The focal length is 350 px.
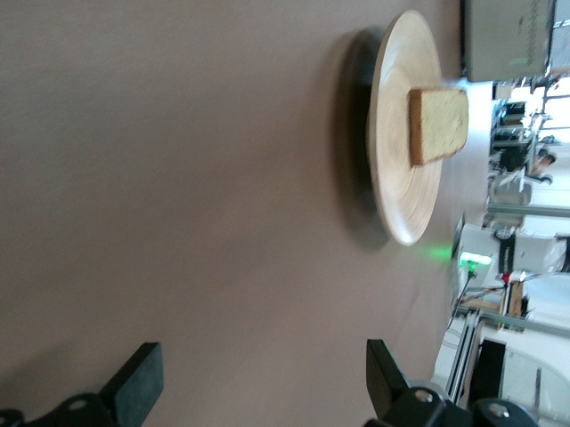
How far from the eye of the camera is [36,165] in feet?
0.497

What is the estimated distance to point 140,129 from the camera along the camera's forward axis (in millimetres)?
190

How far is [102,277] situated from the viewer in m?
0.180

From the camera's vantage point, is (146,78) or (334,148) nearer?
(146,78)

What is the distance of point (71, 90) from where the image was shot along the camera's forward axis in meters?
0.160

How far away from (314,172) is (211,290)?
0.525 ft

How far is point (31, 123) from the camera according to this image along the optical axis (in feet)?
0.488

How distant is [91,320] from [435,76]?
544 millimetres

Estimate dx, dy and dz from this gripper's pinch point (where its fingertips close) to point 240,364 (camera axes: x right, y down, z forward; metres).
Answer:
(-0.027, 0.055, 0.110)

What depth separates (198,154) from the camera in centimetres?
22.4

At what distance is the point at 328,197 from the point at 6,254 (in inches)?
10.88

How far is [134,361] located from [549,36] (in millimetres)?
998

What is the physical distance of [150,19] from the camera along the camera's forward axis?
18.9 cm

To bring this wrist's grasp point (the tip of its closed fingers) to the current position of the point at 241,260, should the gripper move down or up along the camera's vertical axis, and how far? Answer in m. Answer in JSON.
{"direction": "up", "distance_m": 0.029}

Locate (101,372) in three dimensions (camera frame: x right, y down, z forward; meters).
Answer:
(-0.099, 0.083, 0.183)

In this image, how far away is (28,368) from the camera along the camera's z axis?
0.155 m

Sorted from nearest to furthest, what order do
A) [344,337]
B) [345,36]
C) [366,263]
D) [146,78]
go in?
[146,78]
[345,36]
[344,337]
[366,263]

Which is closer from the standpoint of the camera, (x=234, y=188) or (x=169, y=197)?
(x=169, y=197)

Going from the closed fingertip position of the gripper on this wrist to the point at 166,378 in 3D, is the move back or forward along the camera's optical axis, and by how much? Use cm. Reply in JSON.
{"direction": "forward", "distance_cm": 5.3}

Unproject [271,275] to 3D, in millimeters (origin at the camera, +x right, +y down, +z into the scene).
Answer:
(-14, 50, 297)

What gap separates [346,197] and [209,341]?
228mm

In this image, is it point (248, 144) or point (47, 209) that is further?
point (248, 144)

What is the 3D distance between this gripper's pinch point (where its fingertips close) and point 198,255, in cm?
9.0

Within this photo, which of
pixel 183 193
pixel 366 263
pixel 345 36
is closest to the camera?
pixel 183 193

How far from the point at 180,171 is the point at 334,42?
0.769ft

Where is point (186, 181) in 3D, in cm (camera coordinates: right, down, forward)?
(-6.4, -2.2, 21.8)

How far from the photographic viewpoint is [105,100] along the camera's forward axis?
17.3 cm
